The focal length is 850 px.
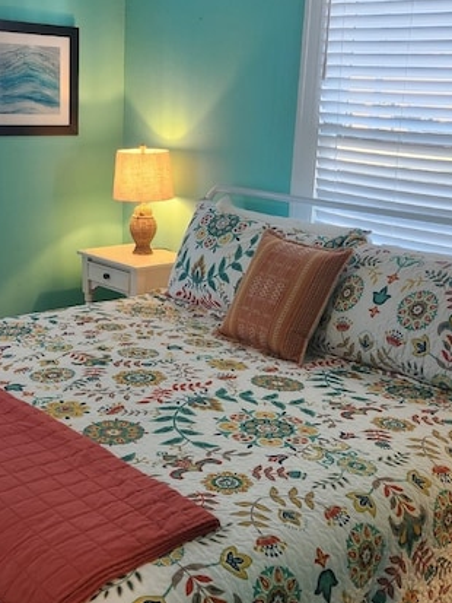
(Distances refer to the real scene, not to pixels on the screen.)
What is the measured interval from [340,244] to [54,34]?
5.97 ft

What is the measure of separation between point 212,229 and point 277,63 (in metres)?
0.79

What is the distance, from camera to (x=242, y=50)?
3587mm

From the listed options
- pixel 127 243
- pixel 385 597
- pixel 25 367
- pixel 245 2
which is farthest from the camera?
pixel 127 243

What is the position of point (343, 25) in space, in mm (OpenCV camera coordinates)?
(428, -1004, 3184)

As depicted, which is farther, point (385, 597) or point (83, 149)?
point (83, 149)

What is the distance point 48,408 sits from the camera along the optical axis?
6.96 ft

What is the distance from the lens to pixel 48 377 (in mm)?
2341

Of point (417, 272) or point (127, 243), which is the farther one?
point (127, 243)

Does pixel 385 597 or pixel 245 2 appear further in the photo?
pixel 245 2

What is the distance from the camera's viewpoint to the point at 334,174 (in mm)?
3276

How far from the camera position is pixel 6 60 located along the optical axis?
370 cm

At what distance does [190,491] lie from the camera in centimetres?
171

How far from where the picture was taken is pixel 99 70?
13.4ft

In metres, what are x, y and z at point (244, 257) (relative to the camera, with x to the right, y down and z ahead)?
(0.06, -0.15, 2.98)

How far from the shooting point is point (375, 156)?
10.3 ft

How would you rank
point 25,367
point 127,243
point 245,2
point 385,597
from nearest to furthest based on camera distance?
point 385,597 → point 25,367 → point 245,2 → point 127,243

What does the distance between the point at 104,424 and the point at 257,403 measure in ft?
1.39

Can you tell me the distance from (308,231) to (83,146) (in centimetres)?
156

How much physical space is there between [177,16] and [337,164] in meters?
1.15

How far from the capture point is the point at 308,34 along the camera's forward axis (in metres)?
3.30

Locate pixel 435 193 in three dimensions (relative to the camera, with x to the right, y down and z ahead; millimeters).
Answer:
(714, -366, 2953)

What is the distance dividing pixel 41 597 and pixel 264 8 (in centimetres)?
272
